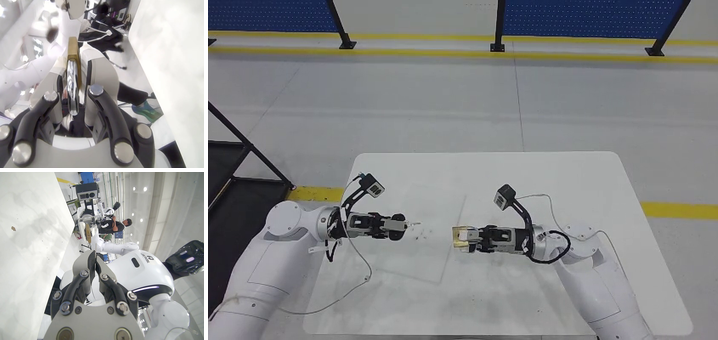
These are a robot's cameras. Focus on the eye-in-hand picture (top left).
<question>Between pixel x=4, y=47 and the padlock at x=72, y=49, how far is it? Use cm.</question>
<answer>484.8 cm</answer>
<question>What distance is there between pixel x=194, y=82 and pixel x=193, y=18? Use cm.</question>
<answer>11.7 cm</answer>
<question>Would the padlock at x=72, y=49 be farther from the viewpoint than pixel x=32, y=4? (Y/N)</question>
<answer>N</answer>
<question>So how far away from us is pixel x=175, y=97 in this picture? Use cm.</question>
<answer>30.6 cm</answer>
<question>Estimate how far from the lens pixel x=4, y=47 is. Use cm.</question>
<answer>368.8 cm</answer>
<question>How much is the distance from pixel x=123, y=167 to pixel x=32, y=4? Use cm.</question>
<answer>588.1 cm</answer>
